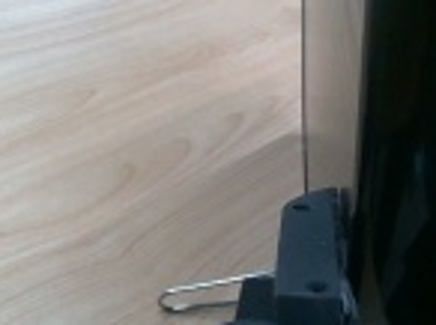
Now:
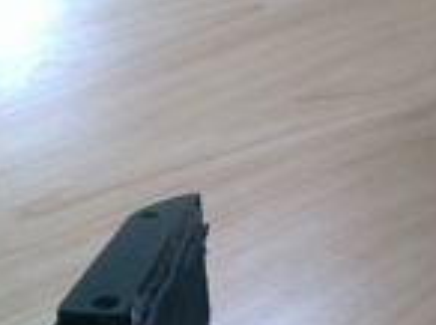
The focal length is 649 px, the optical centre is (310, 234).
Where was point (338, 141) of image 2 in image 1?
[1, 278]
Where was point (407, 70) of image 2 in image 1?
[82, 199]
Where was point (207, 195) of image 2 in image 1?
out of view
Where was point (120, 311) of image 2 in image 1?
on the gripper
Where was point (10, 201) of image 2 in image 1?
out of view
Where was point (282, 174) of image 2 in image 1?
out of view
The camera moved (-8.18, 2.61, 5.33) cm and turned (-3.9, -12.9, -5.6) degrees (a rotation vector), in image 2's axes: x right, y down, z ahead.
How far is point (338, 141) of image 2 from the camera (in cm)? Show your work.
Match in image 1: (1, 278)
Lens distortion: small
Without the rotation = (1, 278) rotated by (3.9, 12.9, 5.6) degrees = (165, 211)
Parallax in x = 165 − 338 = -173 px
Pixels from centre = 165 − 310 = -145 px
Depth = (focal length × move right − pixels from centre × move ahead) ÷ parallax = (649 × (-8.18) − (-145) × 5.33) ÷ (-173) = (-5308.82 − (-772.85)) ÷ (-173) = -4535.97 ÷ (-173) = 26.2 cm
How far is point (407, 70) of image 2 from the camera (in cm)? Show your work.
Match in image 1: (82, 199)
Lens distortion: small
Without the rotation = (82, 199) rotated by (3.9, 12.9, 5.6) degrees = (242, 143)
Parallax in x = 242 − 407 = -165 px
Pixels from centre = 242 − 310 = -68 px
Depth = (focal length × move right − pixels from centre × move ahead) ÷ parallax = (649 × (-8.18) − (-68) × 5.33) ÷ (-165) = (-5308.82 − (-362.44)) ÷ (-165) = -4946.38 ÷ (-165) = 30.0 cm
